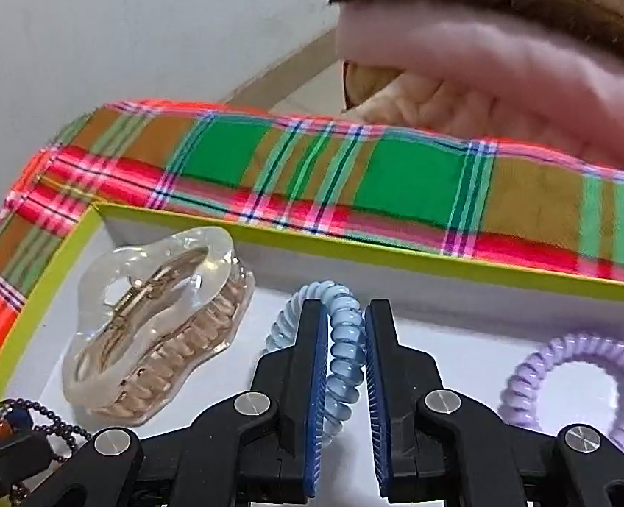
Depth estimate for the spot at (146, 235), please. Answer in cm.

20.9 centimeters

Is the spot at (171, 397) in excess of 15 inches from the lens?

No

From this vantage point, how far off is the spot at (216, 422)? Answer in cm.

7.6 centimeters

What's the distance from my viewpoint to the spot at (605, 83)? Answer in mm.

239 millimeters

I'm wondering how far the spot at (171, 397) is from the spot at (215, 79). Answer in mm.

922 millimeters

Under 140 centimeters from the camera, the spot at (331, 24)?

Yes

